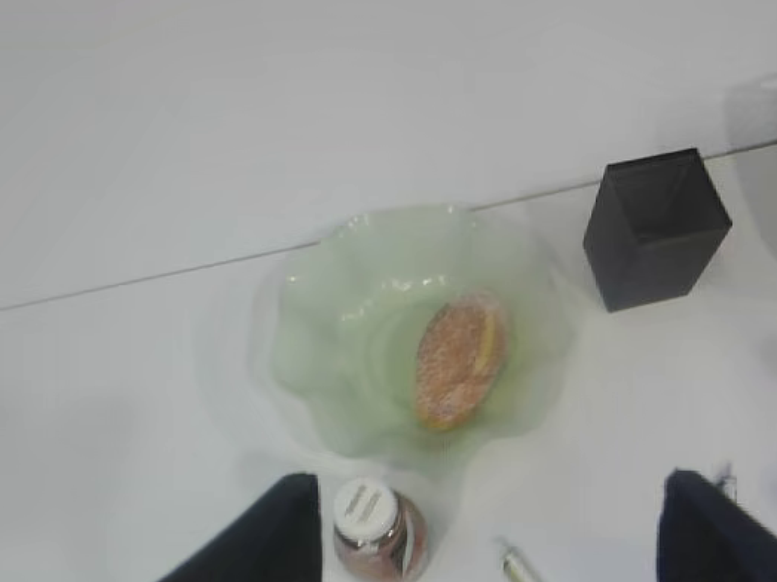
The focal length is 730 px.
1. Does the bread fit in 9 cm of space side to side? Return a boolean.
True
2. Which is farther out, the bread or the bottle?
The bread
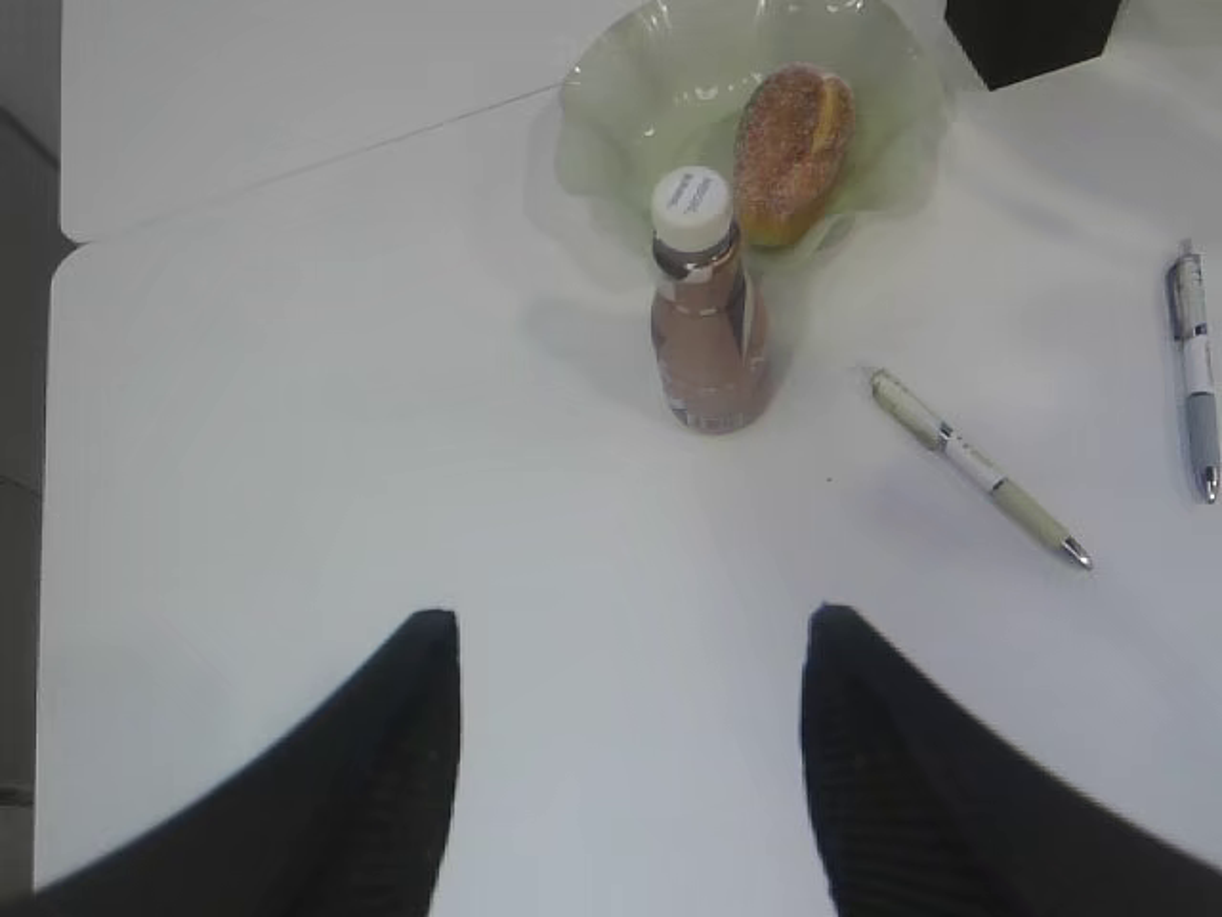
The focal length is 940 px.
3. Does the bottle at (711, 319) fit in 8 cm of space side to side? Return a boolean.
True
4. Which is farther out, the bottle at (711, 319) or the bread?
The bread
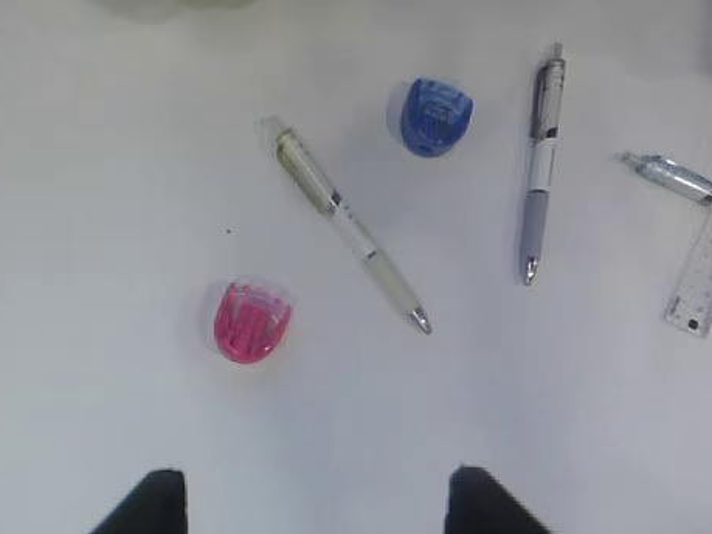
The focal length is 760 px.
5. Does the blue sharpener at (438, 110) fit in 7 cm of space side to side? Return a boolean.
True
